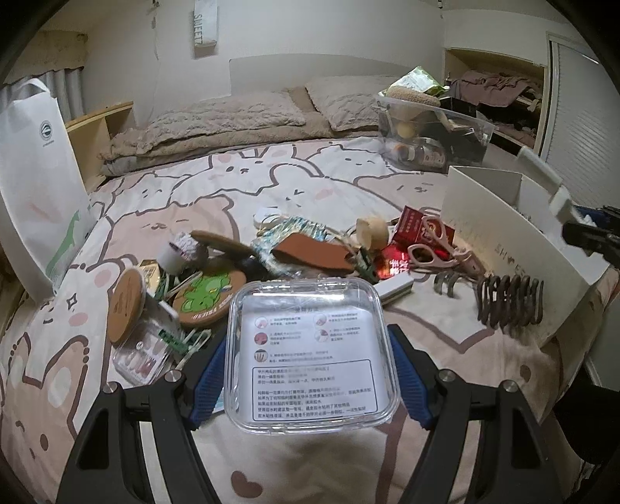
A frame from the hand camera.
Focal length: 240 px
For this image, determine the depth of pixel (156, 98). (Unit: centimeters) Pixel (156, 98) has a depth from the camera of 84.1 centimeters.
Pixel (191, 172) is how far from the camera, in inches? The z-distance from the camera to pixel (191, 172) is 24.0 inches.
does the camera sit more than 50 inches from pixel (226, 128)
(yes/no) no
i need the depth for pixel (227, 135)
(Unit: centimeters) Pixel (227, 135) appears at a camera distance of 74.9 centimeters.
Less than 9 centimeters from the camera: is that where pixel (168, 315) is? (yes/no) no
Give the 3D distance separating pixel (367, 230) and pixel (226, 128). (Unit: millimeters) Pixel (367, 230) and pixel (226, 128) sit about 751 millimeters from each other.
